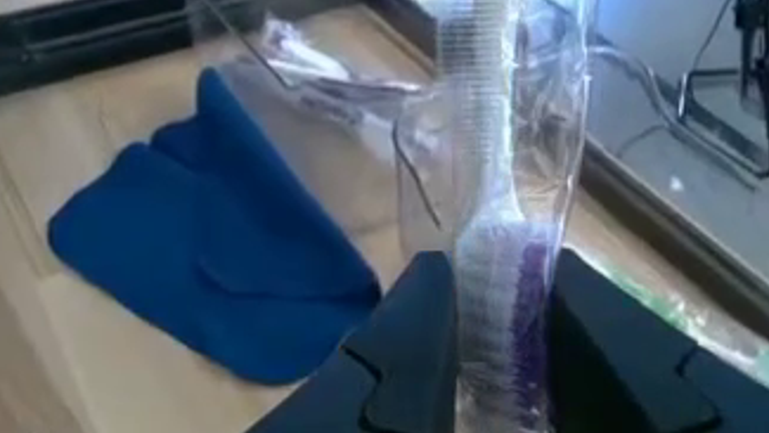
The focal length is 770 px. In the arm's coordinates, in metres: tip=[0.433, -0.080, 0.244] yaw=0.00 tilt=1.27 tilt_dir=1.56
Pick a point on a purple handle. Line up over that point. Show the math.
Purple handle: at (505, 325)
Spot straight below the gripper: (504, 275)
Offset right in the picture ~ -0.001 m
Offset up in the picture ~ -0.013 m
Picture right, in the arm's axes = (cos(yaw), sin(yaw)) = (cos(0.00), sin(0.00)) = (1.000, 0.000)
Picture up, in the arm's axes = (-sin(yaw), cos(yaw)) = (0.000, 1.000)
Move = offset right * picture right + offset up * picture up = -0.001 * (1.000, 0.000) + (-0.013) * (0.000, 1.000) = (-0.001, -0.013) m
Target = tip + move = (0.433, -0.080) + (-0.001, -0.013) = (0.432, -0.093) m
Distance to move = sqrt((-0.001)**2 + (-0.013)**2) = 0.013 m
Lined up to begin with (within 0.02 m)? 0.013 < 0.02, so yes
